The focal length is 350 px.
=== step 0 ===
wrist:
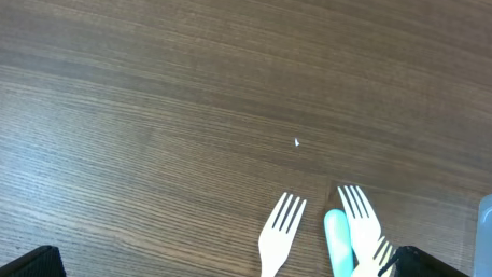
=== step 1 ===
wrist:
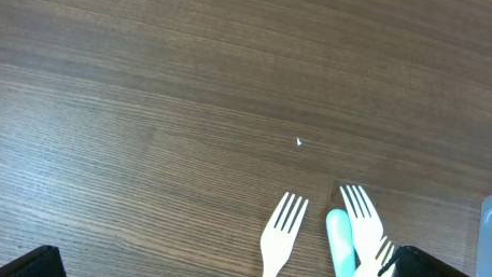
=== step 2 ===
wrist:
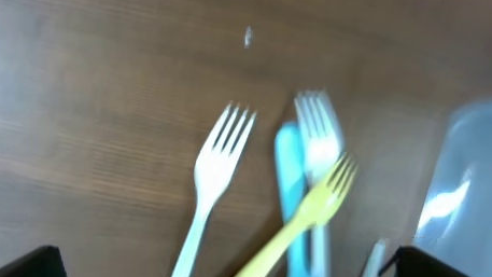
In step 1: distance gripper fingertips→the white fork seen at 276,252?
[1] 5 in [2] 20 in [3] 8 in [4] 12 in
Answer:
[3]
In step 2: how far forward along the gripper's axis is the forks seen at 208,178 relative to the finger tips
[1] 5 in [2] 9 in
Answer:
[1]
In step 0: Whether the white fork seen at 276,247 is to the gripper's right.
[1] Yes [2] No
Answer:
[1]
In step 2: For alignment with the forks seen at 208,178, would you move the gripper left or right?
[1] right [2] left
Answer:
[2]
